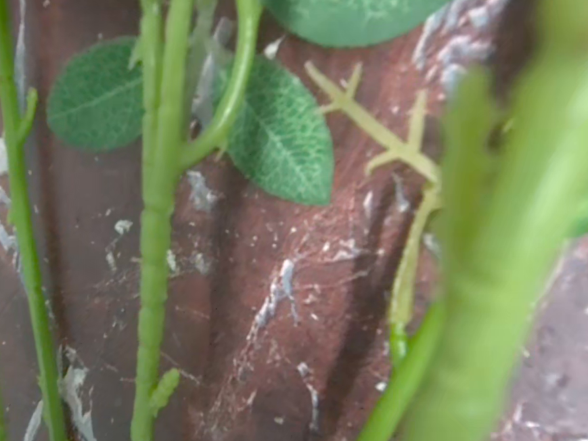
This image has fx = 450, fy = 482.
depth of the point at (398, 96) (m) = 0.100
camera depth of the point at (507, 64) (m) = 0.096
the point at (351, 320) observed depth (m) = 0.106
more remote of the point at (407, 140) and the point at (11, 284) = point at (11, 284)
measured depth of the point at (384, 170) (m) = 0.102
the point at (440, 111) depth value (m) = 0.099
